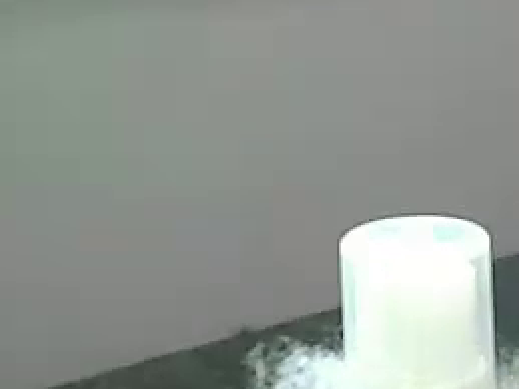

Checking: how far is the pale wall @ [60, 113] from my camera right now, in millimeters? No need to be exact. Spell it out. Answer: four hundred eighty-seven millimetres
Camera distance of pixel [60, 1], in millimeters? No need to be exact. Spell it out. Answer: four hundred sixty-five millimetres
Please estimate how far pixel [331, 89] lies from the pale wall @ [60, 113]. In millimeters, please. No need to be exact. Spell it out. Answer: one hundred fifty-two millimetres
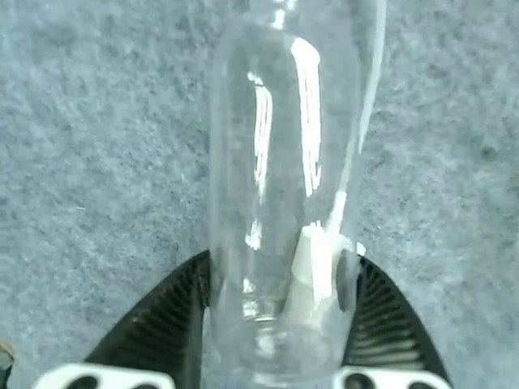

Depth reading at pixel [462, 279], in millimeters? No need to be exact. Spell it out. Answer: one hundred forty-three millimetres
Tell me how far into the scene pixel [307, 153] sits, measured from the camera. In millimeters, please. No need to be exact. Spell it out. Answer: one hundred twenty-five millimetres
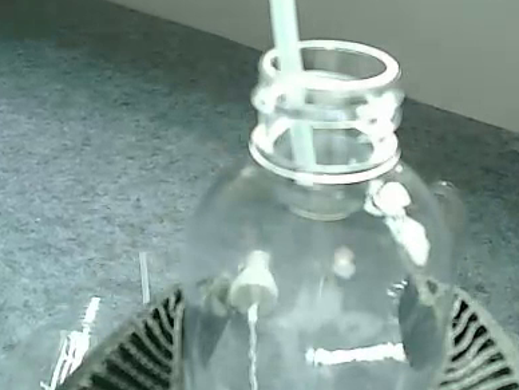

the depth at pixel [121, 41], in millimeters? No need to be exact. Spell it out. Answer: five hundred seventy-four millimetres
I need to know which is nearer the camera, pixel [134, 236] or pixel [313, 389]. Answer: pixel [313, 389]
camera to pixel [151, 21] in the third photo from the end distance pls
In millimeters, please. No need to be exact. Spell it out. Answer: four hundred eighty-five millimetres
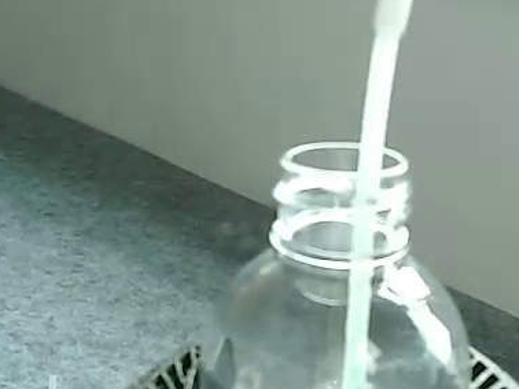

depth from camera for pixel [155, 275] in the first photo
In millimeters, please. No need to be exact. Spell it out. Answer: five hundred forty-five millimetres
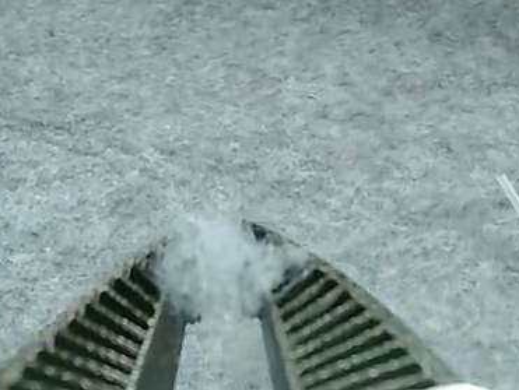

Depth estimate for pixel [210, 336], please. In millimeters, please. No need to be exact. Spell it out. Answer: one hundred ninety-seven millimetres
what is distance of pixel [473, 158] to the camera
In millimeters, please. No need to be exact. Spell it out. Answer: two hundred thirty-five millimetres
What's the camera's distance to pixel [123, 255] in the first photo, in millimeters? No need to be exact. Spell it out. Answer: five hundred thirty-two millimetres
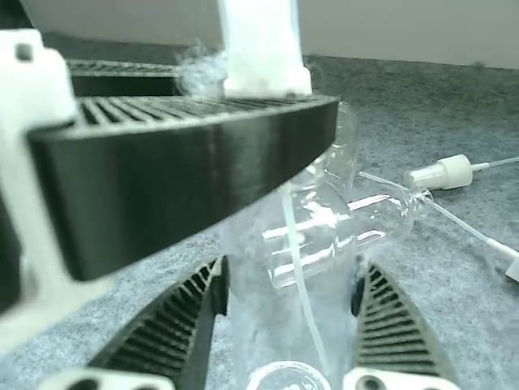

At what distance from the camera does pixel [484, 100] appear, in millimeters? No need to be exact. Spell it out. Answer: three hundred forty-nine millimetres
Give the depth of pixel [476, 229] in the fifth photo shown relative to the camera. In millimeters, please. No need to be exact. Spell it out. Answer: two hundred nineteen millimetres
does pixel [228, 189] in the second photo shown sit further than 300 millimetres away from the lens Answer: no
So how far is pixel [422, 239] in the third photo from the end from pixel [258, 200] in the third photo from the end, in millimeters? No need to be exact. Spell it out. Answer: one hundred fifty-four millimetres
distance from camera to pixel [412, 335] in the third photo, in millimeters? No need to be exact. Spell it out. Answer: one hundred millimetres
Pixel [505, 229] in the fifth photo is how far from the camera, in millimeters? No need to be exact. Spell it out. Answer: two hundred nineteen millimetres
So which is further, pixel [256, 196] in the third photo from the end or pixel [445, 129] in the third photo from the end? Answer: pixel [256, 196] in the third photo from the end
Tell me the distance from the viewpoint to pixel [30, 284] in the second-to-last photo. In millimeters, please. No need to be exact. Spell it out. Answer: two hundred six millimetres
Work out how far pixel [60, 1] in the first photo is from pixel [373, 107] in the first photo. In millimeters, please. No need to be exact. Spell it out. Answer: one hundred ninety millimetres
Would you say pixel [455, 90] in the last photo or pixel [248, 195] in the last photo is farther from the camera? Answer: pixel [455, 90] in the last photo
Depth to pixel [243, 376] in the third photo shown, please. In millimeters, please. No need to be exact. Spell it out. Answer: one hundred four millimetres
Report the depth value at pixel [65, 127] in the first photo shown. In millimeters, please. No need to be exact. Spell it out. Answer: four hundred ninety-one millimetres
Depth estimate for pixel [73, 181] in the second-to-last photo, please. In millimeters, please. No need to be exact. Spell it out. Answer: two hundred twenty-eight millimetres
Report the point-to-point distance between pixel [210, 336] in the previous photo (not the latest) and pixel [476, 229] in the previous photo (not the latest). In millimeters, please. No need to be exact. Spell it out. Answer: ninety-six millimetres
